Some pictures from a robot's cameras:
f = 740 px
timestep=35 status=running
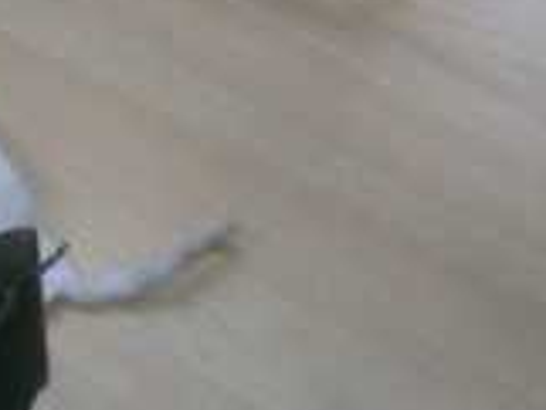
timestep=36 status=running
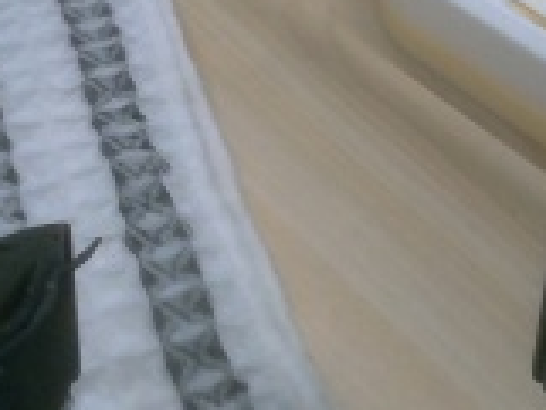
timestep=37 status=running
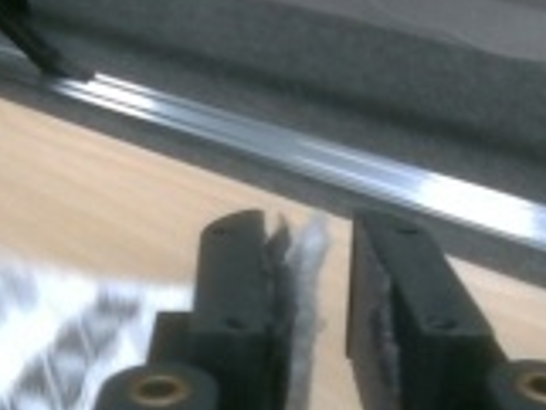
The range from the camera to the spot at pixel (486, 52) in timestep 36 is 19.6 centimeters.
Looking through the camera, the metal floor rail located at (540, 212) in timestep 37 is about 118.6 centimeters away.
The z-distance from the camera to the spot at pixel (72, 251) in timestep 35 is 15.5 centimeters.
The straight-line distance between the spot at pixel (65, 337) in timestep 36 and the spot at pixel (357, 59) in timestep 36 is 14.6 centimeters.
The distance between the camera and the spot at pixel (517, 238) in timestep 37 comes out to 115.7 centimeters.
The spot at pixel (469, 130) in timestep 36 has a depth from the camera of 20.0 centimeters.
